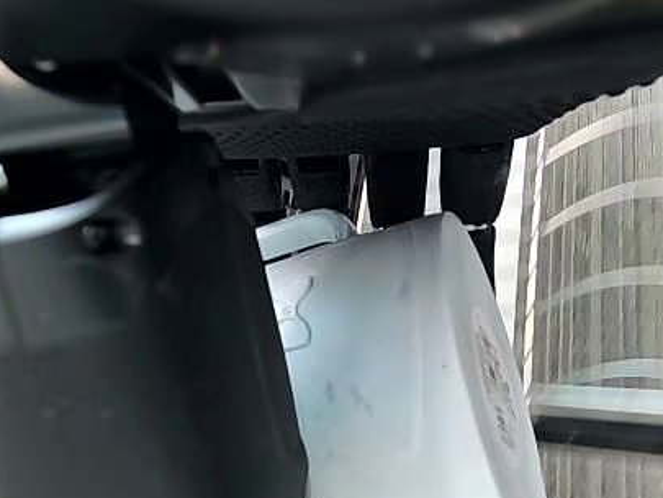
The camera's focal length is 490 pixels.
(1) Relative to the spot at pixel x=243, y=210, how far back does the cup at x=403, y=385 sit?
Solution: 2.4 cm.
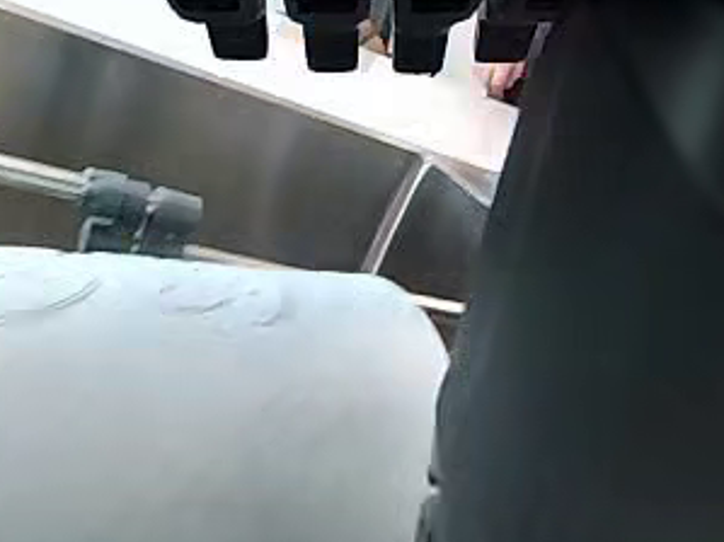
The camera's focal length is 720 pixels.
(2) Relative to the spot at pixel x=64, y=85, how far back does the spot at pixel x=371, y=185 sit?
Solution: 9.7 cm.
